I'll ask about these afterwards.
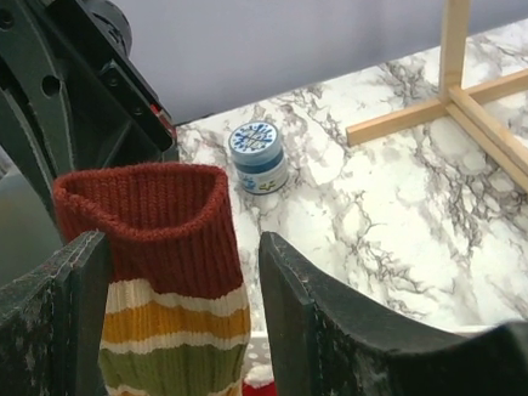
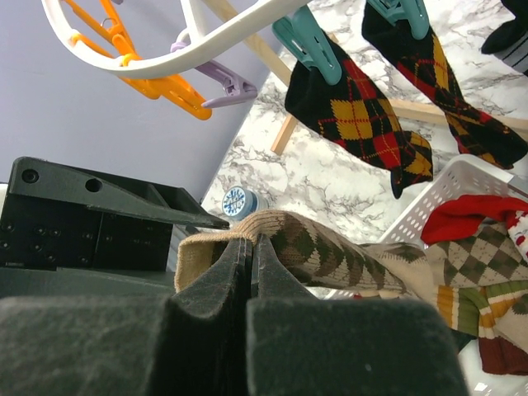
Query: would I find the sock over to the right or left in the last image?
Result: Right.
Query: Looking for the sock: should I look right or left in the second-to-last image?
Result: Left.
